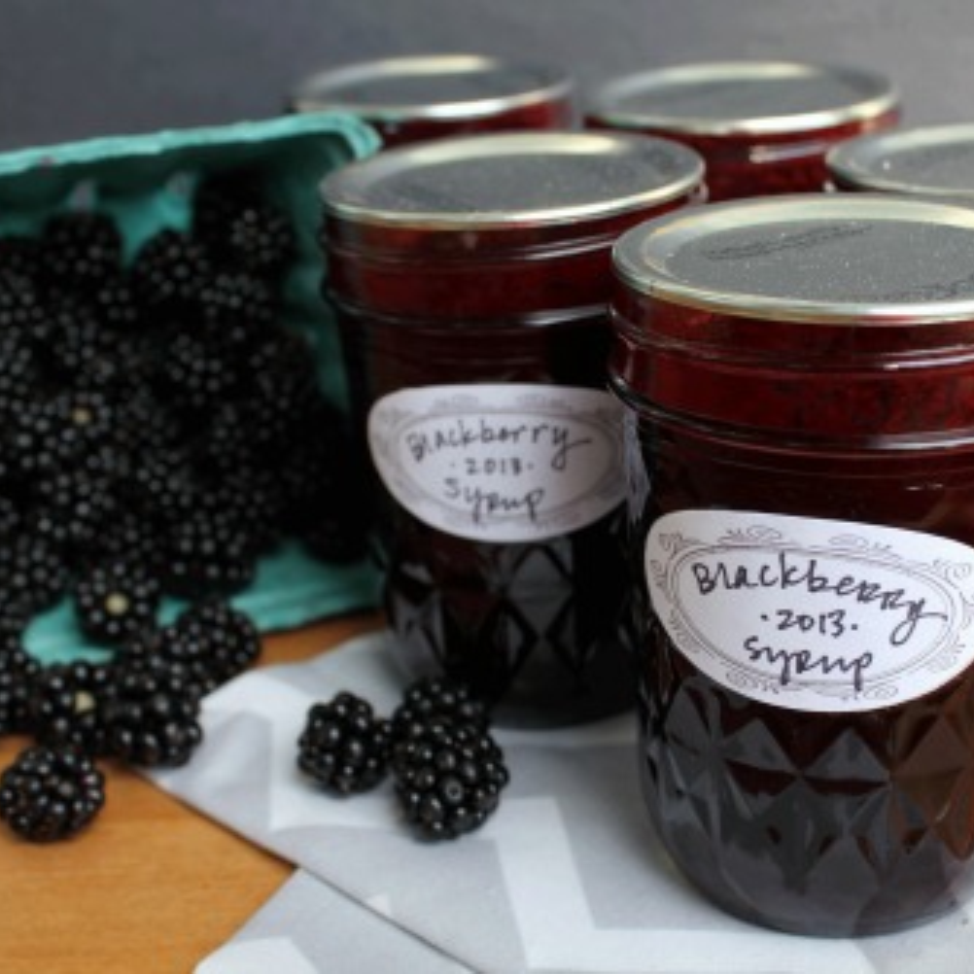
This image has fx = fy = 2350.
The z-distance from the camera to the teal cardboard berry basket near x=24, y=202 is 44.5 cm.
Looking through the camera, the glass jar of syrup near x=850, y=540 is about 31.9 cm away.
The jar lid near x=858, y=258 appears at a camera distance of 33.4 cm.
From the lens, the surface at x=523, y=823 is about 38.3 cm away.
